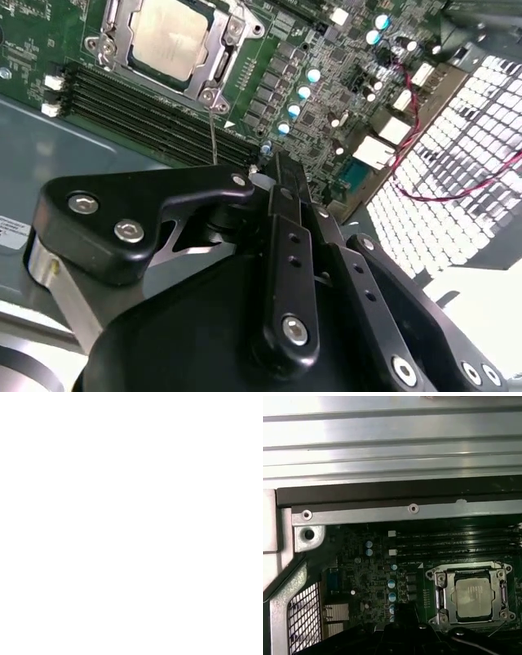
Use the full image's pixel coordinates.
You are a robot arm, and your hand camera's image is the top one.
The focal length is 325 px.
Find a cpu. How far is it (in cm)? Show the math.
Pixel: (168, 37)
Edges: (133, 17), (200, 54)
Apparent size = sqrt((200 - 133)^2 + (54 - 17)^2) = 77 px
Real size ≈ 4.5 cm
Depth = focal length * real size / apparent size = 325 * 4.5 / 77 = 19.0 cm
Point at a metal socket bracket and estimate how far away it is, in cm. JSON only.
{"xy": [219, 82], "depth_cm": 21.7}
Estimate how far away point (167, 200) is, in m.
0.09
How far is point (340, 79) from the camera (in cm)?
21.6
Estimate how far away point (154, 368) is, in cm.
5.2
